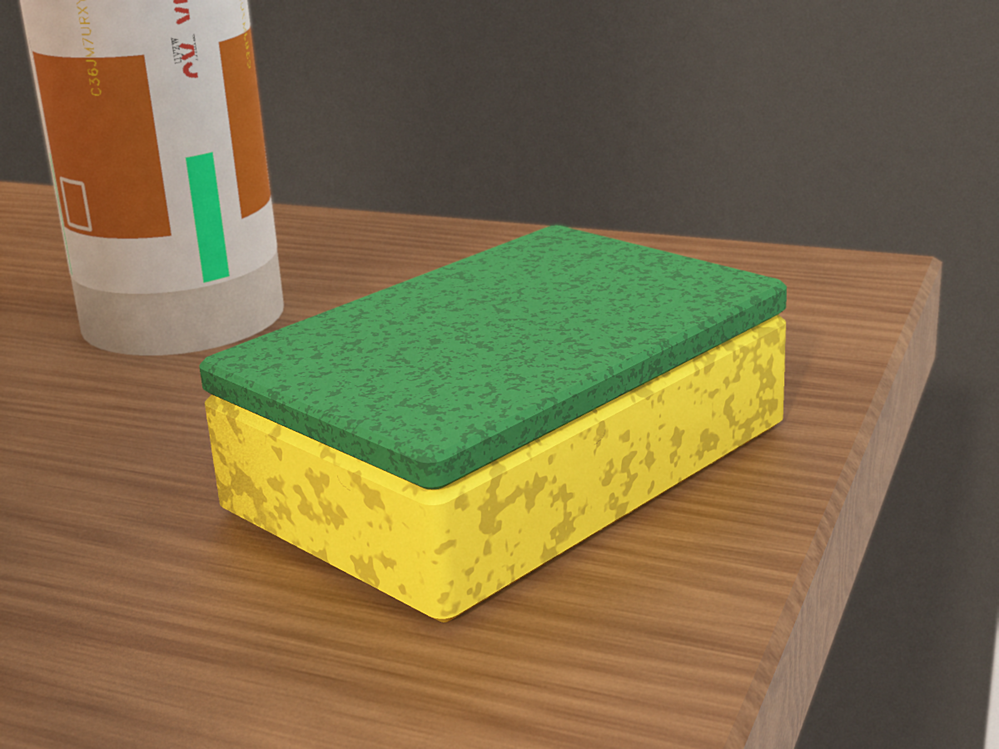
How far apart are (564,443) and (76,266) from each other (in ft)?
0.491

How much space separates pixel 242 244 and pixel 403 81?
0.373 metres

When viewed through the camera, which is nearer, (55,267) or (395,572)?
(395,572)

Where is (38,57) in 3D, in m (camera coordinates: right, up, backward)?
(-0.099, 0.068, -0.311)

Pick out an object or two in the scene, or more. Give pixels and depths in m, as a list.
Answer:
- sponge (494, 409): 0.224 m

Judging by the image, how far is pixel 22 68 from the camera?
77.1cm

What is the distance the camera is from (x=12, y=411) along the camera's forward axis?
1.002 feet

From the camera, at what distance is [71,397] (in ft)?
1.019

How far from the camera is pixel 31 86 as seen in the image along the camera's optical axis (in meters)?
0.774

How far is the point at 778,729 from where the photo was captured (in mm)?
220

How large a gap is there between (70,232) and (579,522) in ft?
0.496

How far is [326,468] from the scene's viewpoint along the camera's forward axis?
0.229m

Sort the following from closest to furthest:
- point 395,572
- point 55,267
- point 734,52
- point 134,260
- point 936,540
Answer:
point 395,572
point 134,260
point 55,267
point 734,52
point 936,540

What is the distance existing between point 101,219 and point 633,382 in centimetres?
13.9

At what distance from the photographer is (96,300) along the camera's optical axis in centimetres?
32.9

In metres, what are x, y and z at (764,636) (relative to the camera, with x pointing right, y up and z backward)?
(0.040, -0.039, -0.217)

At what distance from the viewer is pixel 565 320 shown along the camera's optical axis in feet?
0.839

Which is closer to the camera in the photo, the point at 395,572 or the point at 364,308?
the point at 395,572
